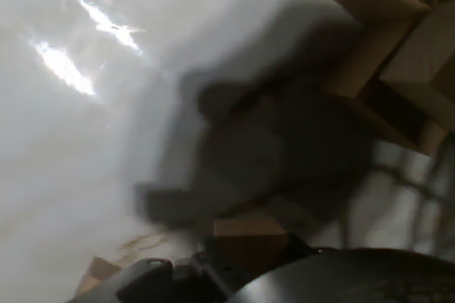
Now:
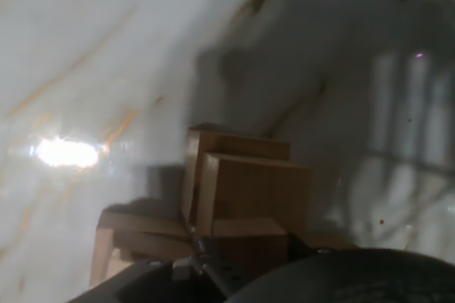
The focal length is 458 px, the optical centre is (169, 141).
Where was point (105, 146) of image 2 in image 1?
out of view
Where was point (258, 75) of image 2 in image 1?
out of view
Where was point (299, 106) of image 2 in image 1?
out of view
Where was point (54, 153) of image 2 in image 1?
out of view
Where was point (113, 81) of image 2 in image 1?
out of view
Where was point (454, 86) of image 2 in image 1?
out of view
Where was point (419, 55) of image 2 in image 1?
out of view
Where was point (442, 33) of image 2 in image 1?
out of view
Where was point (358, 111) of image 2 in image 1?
out of view
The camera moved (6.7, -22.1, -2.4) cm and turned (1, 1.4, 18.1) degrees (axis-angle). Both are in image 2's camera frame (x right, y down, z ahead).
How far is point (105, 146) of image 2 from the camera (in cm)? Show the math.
In image 1: out of view, so can't triangulate
Depth ≈ 33.5 cm
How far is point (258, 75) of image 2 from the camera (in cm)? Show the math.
In image 1: out of view, so can't triangulate
Depth ≈ 34.4 cm
